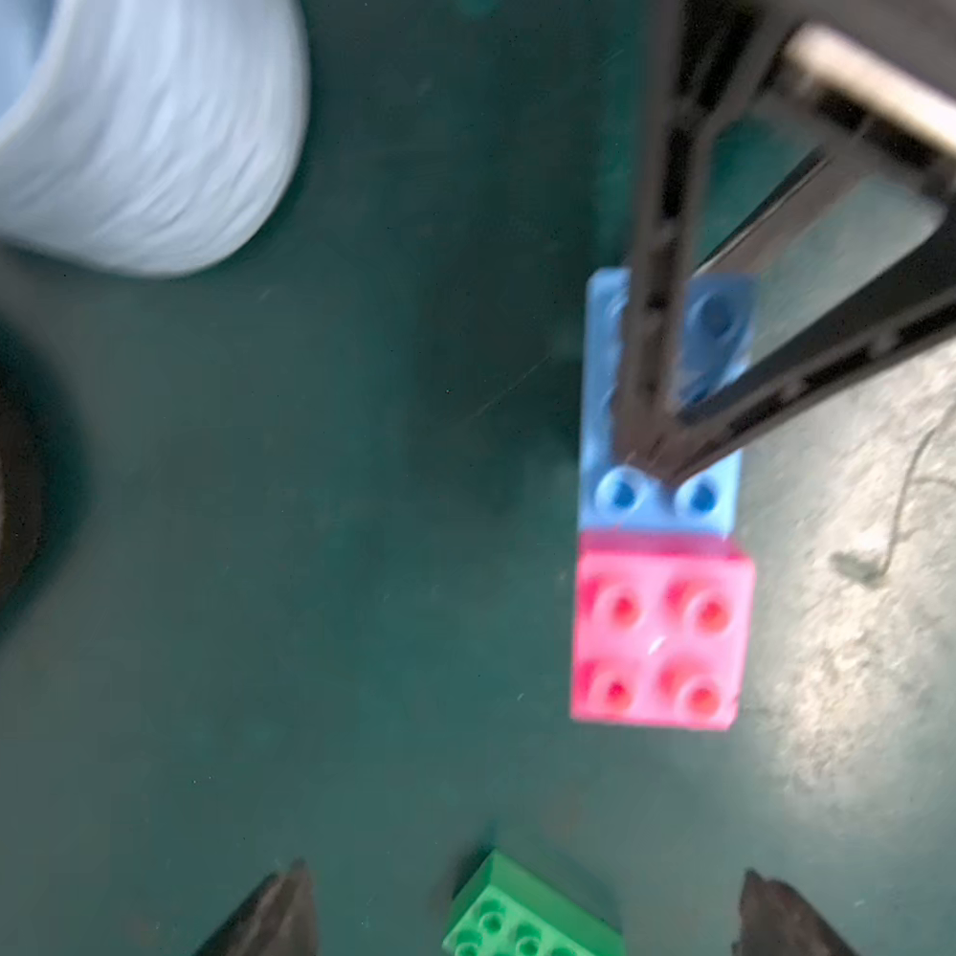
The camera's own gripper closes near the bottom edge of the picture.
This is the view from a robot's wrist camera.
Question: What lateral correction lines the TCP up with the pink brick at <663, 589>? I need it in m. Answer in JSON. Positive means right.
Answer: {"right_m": 0.025}

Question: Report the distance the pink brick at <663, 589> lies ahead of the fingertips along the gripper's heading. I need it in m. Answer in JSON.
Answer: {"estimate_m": 0.043}

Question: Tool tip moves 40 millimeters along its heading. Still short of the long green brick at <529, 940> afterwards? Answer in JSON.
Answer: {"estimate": true}

